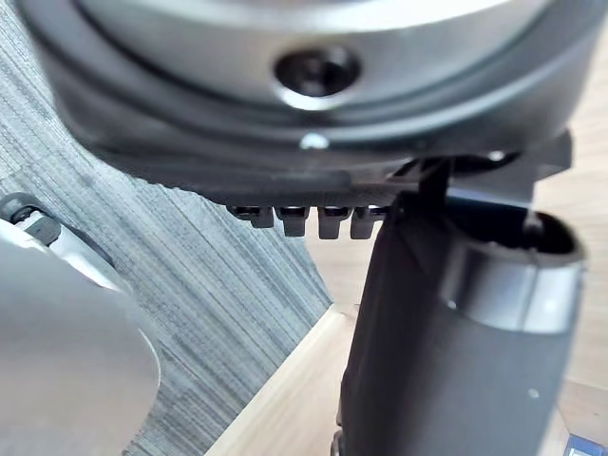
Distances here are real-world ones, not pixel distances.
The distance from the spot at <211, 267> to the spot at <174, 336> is 6.1 inches.
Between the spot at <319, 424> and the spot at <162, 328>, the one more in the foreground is the spot at <162, 328>.
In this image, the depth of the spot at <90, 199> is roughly 20.0 inches.
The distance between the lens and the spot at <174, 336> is 22.8 inches.
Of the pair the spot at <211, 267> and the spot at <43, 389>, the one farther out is the spot at <211, 267>.
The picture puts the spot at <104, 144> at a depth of 2.2 inches.
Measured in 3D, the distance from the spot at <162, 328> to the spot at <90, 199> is 10.8 inches.
